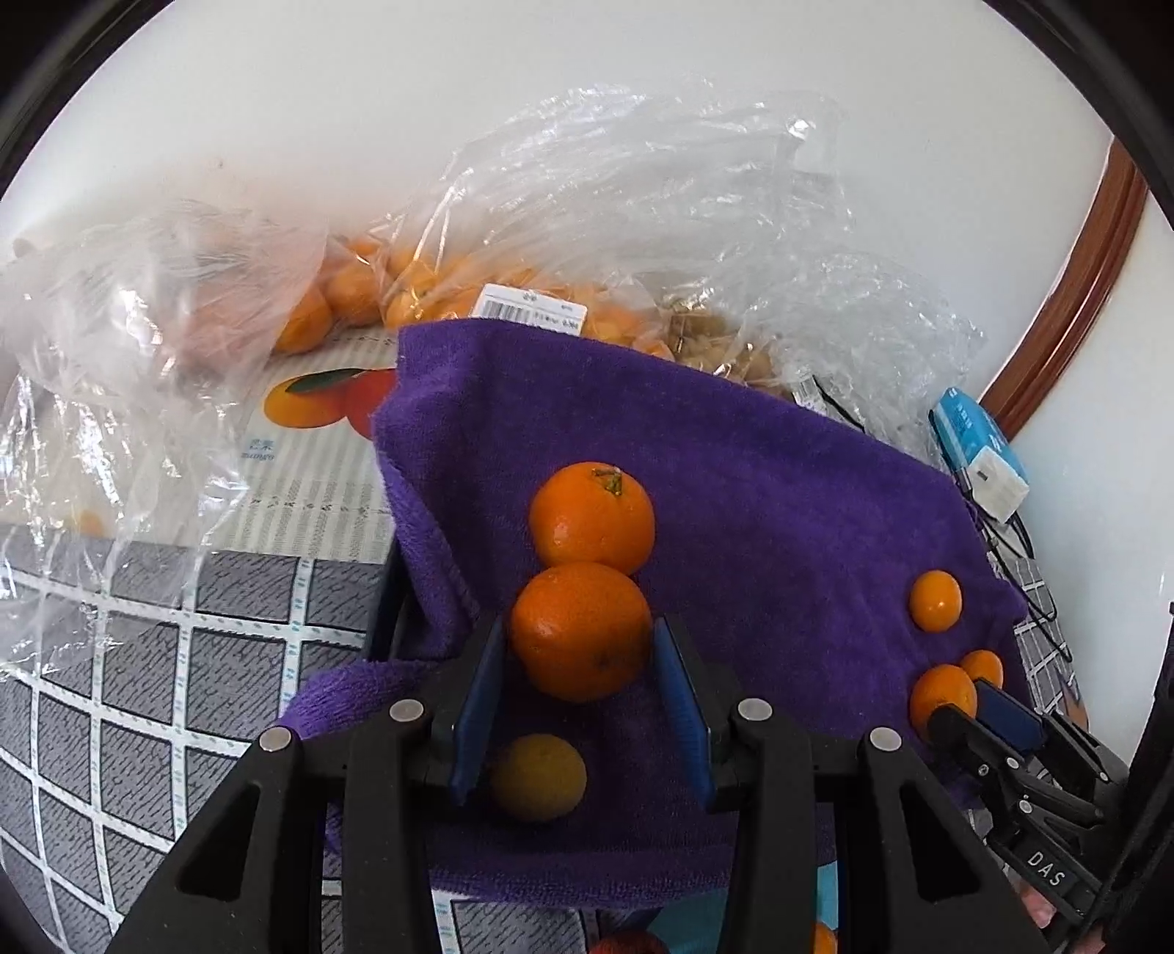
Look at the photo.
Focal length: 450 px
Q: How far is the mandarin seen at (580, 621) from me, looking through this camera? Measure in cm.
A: 10.9 cm.
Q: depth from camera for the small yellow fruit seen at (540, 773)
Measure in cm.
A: 9.8 cm.
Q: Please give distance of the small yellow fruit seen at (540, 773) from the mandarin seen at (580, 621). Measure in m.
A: 0.040 m.
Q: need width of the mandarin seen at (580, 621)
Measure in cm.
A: 3.6 cm.
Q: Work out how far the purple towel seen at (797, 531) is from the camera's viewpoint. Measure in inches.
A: 8.0 in.
